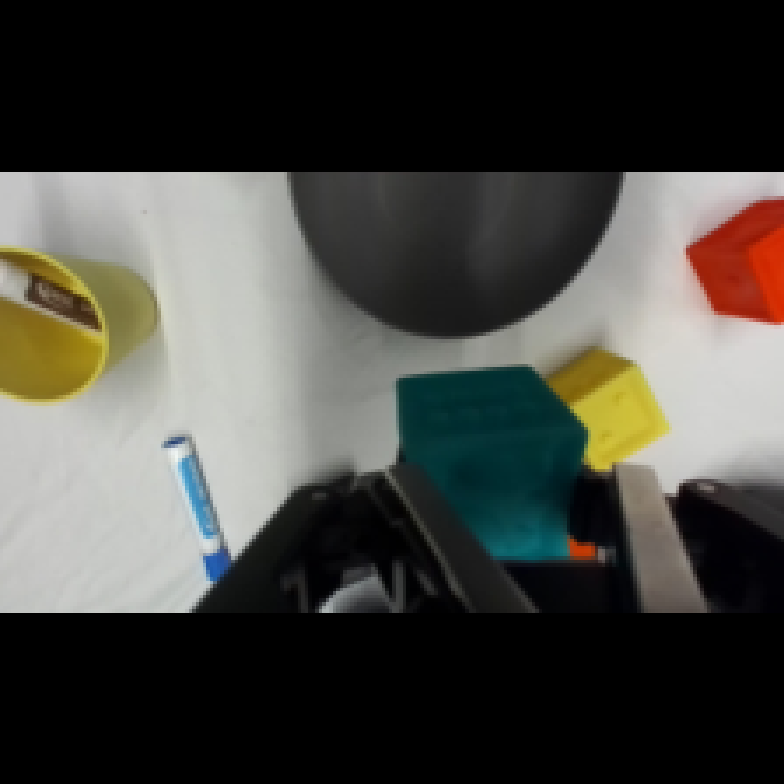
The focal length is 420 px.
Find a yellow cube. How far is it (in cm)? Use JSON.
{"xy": [610, 407], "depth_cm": 28.0}
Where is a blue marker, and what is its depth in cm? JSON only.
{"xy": [197, 505], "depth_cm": 32.5}
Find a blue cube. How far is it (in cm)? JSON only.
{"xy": [488, 449], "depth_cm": 12.7}
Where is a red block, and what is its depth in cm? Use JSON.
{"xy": [743, 260], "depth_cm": 25.9}
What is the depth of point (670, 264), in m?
0.302
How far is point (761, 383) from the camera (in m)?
0.334
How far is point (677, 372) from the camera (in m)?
0.328
